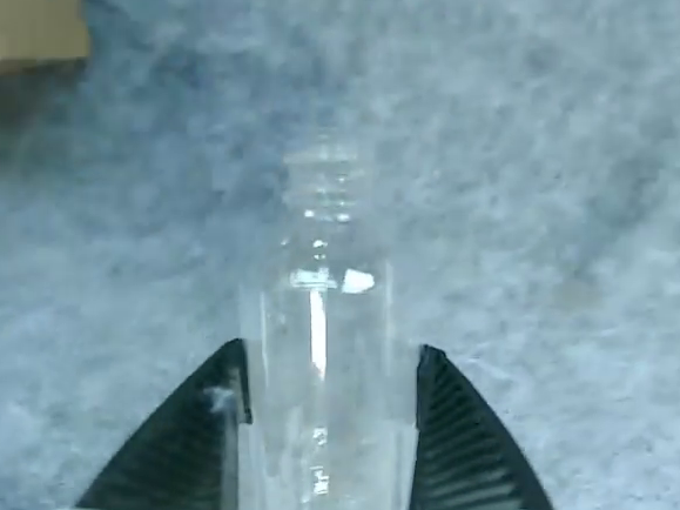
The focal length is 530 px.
The spot at pixel (425,74) is at a depth of 12.4 cm.
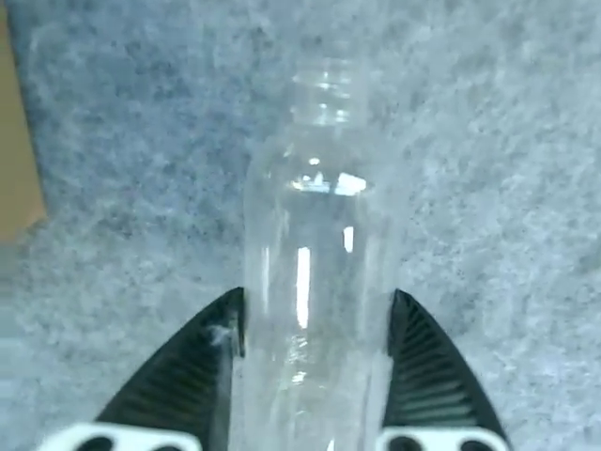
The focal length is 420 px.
The spot at pixel (137,31) is at a depth of 11.3 cm.
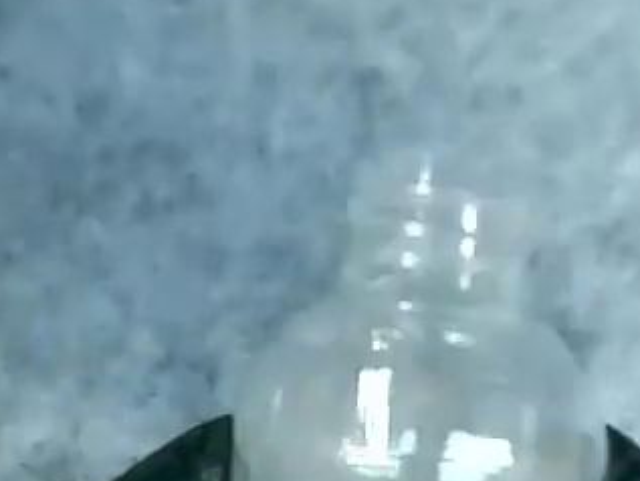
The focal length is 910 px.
The spot at pixel (562,39) is at a depth of 10.5 cm.
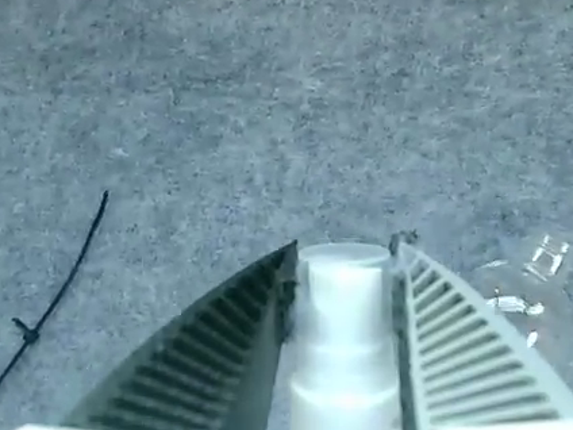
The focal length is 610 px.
The spot at pixel (145,177) is at a depth of 27.1 cm.
